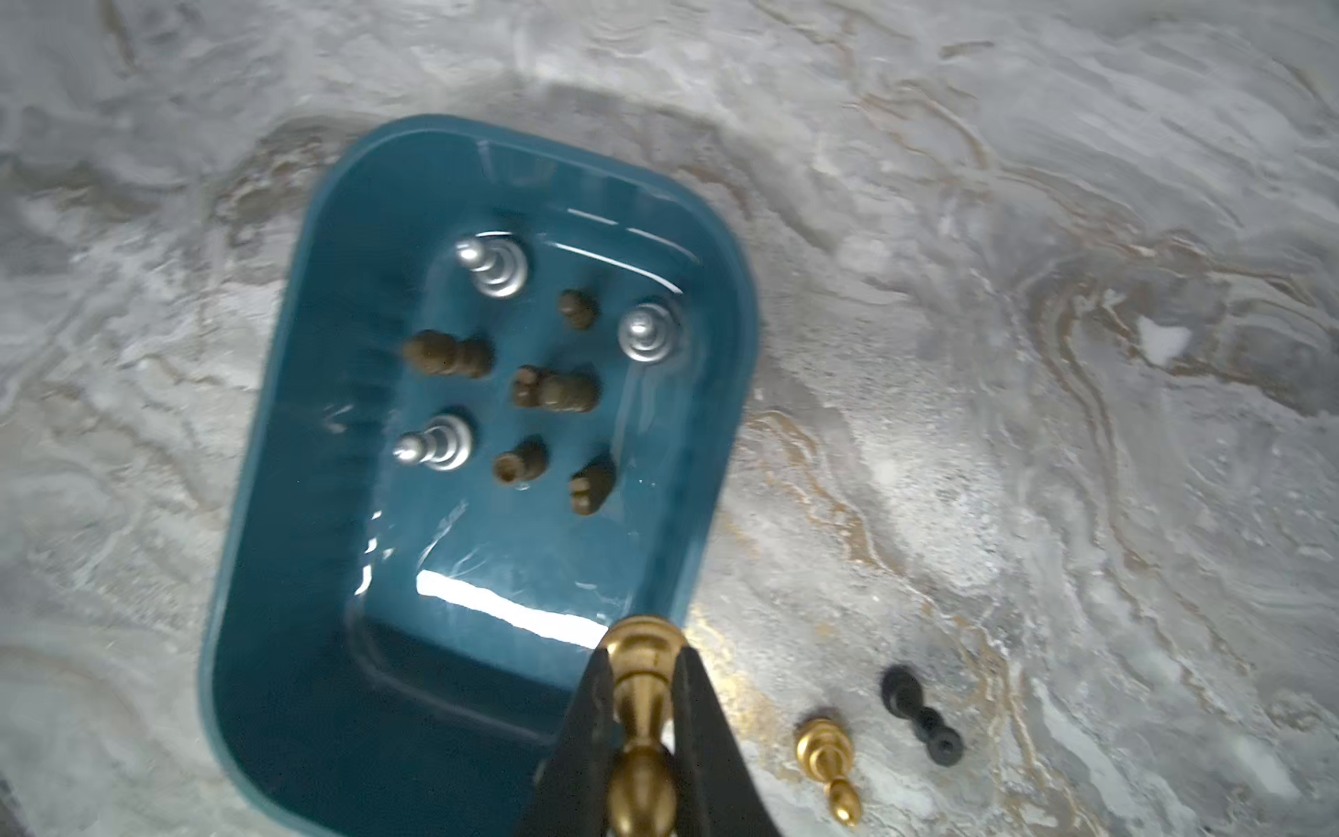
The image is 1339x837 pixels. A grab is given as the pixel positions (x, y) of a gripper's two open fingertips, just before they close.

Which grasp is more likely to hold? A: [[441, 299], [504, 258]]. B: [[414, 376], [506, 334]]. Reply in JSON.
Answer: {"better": "B", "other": "misses"}

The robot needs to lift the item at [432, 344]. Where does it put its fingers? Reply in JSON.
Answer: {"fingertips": [[453, 402], [468, 312]]}

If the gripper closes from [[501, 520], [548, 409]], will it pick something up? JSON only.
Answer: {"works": false, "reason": "blocked"}

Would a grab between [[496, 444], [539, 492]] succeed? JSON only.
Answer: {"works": true}

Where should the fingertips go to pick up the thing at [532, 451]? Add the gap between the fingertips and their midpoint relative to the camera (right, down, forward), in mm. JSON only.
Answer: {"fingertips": [[502, 426], [543, 501]], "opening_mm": 37, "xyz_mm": [-58, 24, 217]}

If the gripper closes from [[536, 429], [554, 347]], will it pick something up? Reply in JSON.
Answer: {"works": true}

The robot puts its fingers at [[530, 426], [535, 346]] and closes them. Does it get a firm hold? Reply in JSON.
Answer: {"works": true}

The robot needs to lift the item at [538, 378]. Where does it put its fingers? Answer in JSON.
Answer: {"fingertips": [[553, 435], [567, 347]]}

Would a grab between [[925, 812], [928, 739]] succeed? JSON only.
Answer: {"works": false, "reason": "misses"}

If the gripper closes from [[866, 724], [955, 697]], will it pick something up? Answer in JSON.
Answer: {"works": true}

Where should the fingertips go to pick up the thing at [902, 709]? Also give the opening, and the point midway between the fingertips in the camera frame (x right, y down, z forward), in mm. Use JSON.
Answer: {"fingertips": [[900, 661], [915, 744]], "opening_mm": 35, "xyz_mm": [115, 121, 206]}

